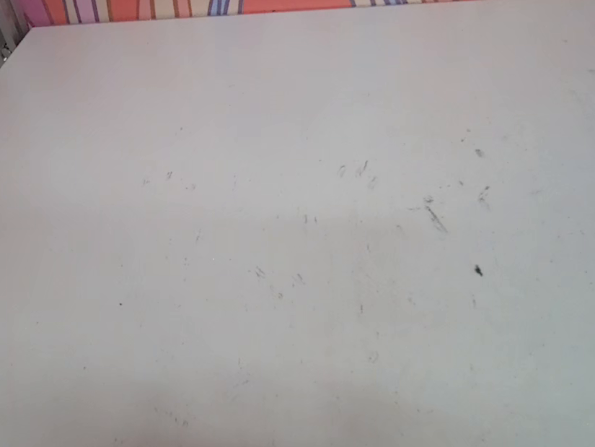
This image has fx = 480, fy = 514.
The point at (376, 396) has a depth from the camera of 0.188m.
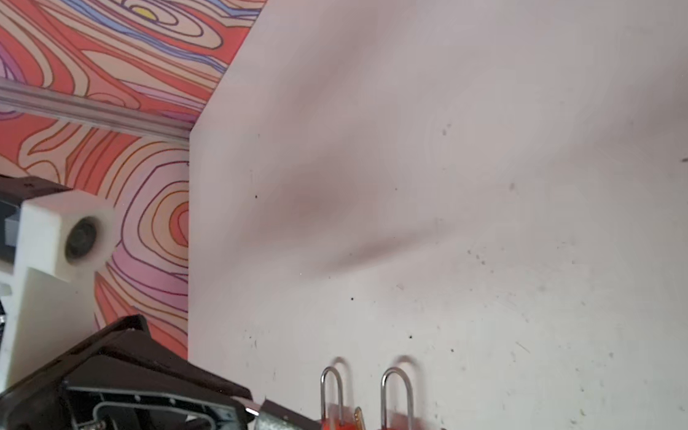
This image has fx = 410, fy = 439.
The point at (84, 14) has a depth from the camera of 0.612m.
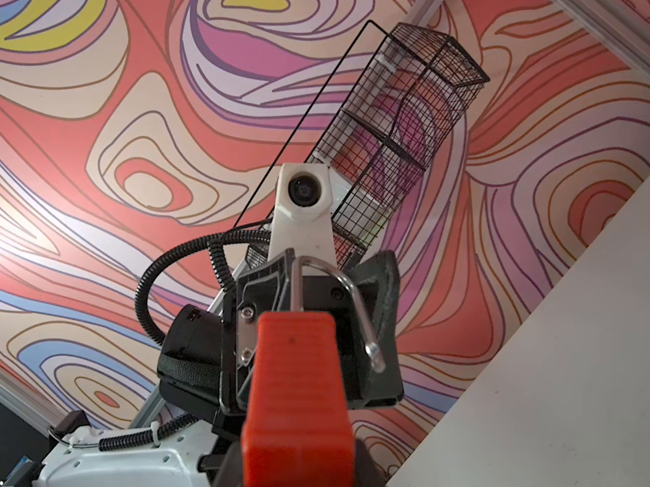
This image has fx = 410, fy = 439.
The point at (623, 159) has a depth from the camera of 0.647m.
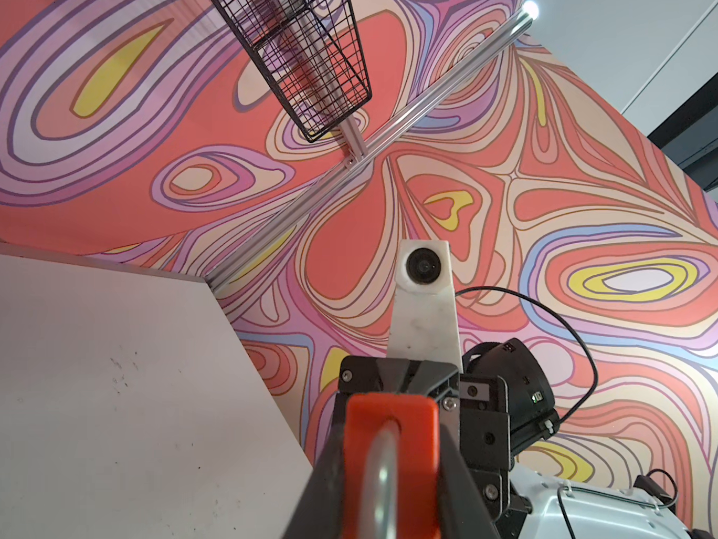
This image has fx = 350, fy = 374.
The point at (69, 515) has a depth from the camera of 0.347m.
